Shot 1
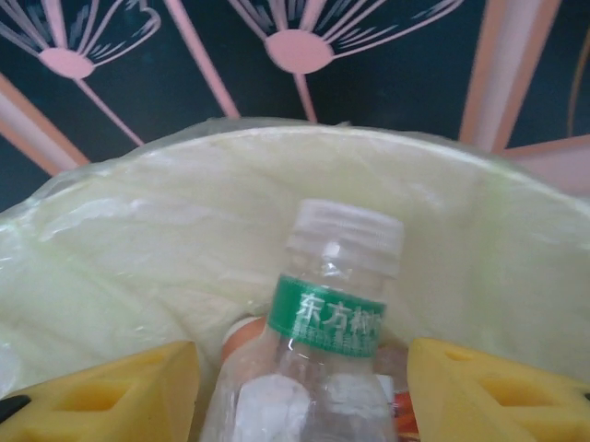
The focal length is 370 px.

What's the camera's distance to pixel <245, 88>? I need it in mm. 255 mm
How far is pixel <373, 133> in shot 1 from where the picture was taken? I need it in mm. 112 mm
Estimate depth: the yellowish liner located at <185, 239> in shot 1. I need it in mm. 162 mm
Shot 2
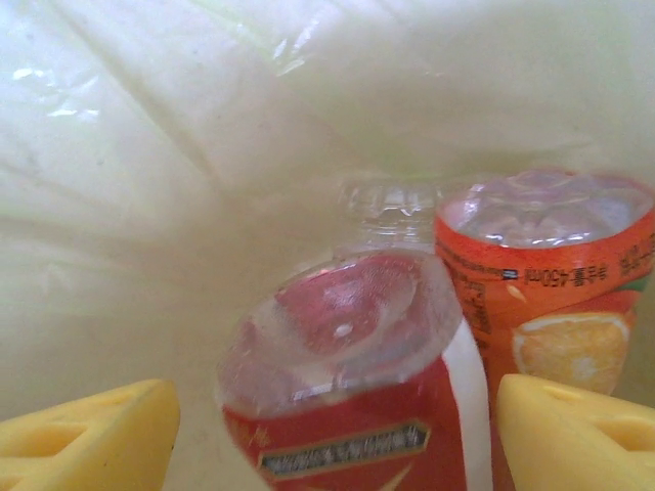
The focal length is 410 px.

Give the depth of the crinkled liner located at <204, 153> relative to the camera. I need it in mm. 142 mm
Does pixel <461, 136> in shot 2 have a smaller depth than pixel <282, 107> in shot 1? yes
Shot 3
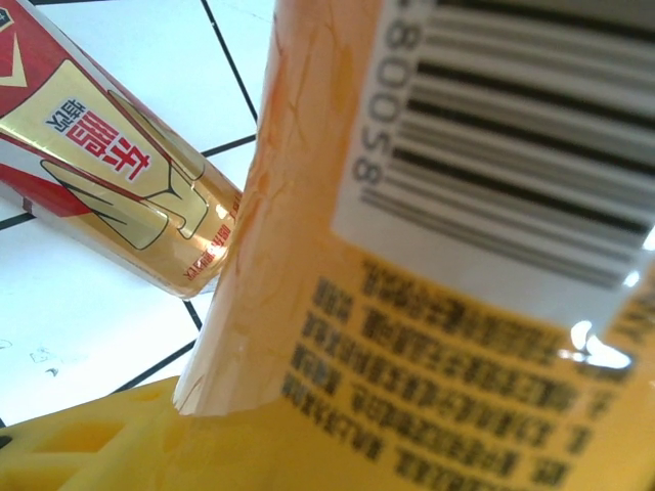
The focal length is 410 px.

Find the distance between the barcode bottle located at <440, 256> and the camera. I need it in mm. 51 mm
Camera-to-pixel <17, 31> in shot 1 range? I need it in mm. 214 mm
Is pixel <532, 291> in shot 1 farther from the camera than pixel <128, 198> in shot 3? no
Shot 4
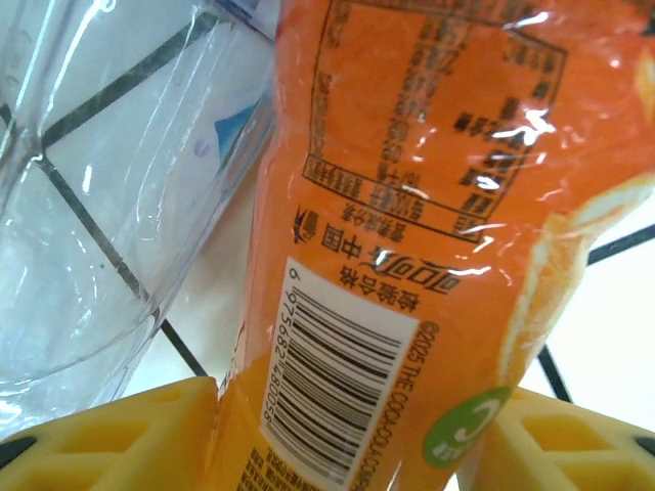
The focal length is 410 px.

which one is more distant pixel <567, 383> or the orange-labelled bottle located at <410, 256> pixel <567, 383>
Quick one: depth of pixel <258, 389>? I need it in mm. 66 mm
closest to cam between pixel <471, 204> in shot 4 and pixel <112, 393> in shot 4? pixel <471, 204> in shot 4
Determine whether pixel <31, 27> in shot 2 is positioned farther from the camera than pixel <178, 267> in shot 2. no
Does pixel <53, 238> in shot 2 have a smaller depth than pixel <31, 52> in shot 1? yes
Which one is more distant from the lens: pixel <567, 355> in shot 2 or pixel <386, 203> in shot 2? pixel <386, 203> in shot 2
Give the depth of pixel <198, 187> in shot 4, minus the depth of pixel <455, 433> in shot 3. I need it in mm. 63 mm
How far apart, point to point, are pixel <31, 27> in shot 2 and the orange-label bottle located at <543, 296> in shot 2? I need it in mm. 138 mm
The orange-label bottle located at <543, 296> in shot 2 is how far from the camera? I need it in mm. 107 mm
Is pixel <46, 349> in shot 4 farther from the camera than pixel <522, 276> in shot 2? yes
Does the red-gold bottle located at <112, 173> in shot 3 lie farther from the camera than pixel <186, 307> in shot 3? no
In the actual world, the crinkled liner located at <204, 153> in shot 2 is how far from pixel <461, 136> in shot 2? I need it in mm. 89 mm
